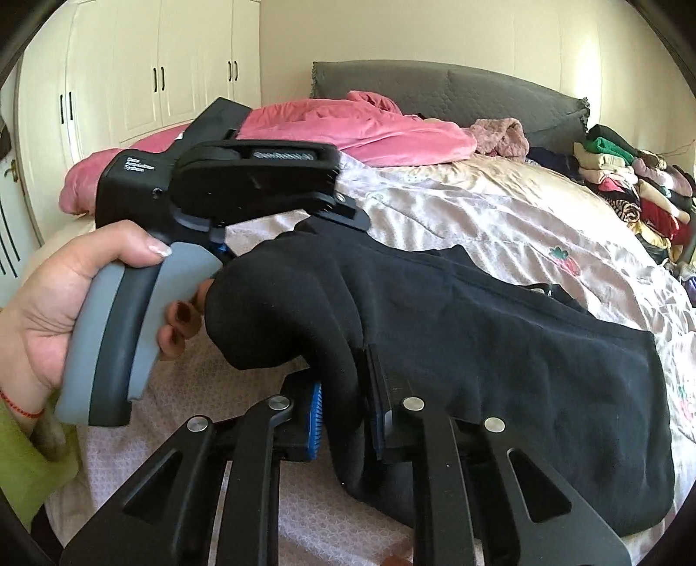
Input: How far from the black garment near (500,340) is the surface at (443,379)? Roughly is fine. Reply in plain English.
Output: Around 6 centimetres.
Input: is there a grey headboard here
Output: Yes
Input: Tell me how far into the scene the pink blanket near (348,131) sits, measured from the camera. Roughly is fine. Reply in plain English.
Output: The pink blanket near (348,131) sits about 69 centimetres away.
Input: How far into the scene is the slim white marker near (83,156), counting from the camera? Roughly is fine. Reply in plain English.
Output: I can't spot any slim white marker.
